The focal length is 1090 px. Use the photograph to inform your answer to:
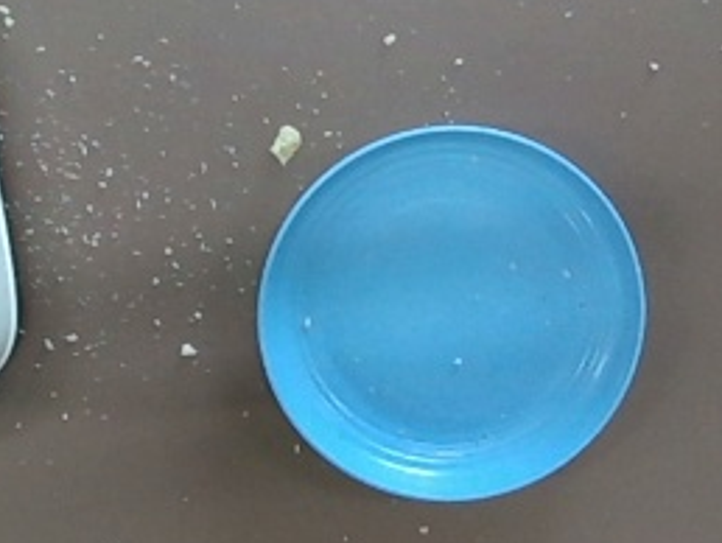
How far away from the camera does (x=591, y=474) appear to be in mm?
603

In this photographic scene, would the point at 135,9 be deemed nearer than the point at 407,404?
Yes

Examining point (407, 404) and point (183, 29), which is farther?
point (407, 404)

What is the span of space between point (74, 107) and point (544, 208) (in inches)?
9.72

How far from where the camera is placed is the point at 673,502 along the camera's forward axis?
23.95 inches

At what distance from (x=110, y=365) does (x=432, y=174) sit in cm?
19.9

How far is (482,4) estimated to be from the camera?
1.791ft

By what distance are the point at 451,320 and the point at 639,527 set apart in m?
0.162

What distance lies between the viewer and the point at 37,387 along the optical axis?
584mm

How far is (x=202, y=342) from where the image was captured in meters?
0.581

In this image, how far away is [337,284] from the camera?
22.35 inches

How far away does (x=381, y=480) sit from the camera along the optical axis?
57.8 cm

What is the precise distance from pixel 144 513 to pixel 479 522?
0.606 ft

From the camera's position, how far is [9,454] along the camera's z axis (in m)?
0.592

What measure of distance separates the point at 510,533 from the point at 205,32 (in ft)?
1.043

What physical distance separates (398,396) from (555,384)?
83 millimetres

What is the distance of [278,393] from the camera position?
562 millimetres

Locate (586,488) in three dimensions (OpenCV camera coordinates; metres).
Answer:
(0.124, 0.119, 0.605)

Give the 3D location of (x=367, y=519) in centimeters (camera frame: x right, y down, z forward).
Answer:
(0.4, 13.6, 60.5)

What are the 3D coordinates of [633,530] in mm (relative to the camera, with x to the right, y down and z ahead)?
(151, 143, 611)
